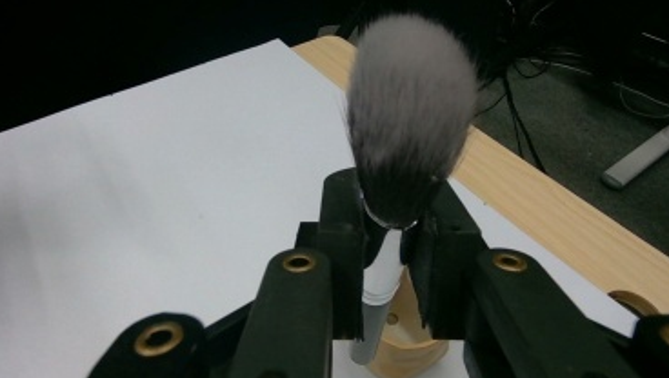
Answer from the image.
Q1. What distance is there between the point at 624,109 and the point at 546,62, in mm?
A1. 388

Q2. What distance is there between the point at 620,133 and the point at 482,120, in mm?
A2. 503

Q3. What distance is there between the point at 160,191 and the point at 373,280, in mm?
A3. 356

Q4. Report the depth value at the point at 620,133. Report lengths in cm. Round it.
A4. 141

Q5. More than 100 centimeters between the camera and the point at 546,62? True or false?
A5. True.

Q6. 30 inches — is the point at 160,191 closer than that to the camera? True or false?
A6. True.

